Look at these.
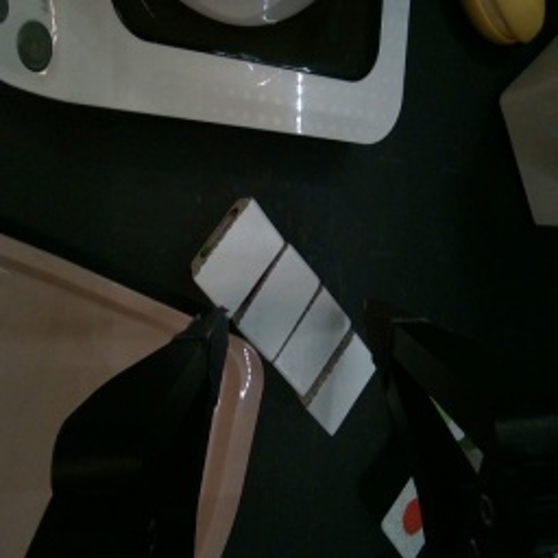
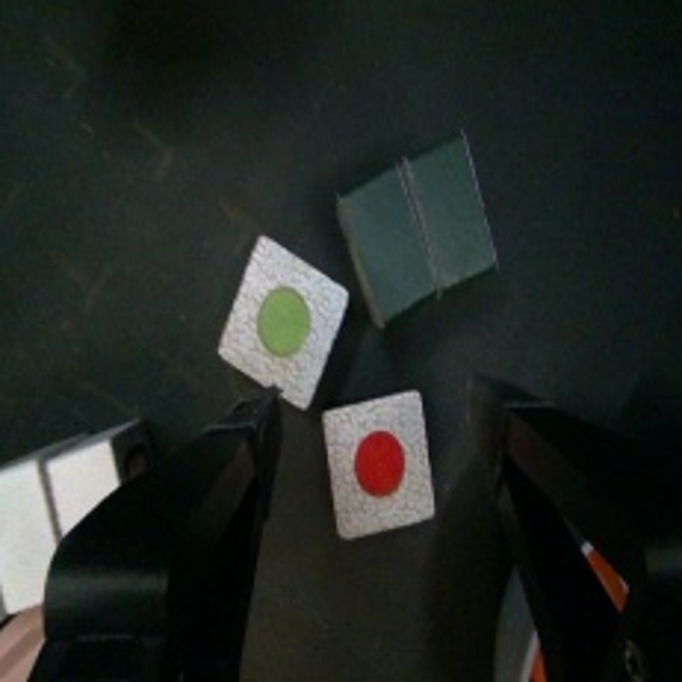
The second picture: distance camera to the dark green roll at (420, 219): 14.5 cm
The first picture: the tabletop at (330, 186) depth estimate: 19.4 cm
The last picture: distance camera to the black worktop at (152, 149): 18.3 cm
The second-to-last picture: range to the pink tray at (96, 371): 16.4 cm
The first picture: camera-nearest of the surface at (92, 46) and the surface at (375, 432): The surface at (92, 46)
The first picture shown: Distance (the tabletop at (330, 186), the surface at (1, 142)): 15.6 cm
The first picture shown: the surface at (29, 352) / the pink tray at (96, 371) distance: 2.9 cm
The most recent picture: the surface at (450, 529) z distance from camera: 18.5 cm
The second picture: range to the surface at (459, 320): 18.4 cm
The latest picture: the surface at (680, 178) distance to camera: 18.4 cm
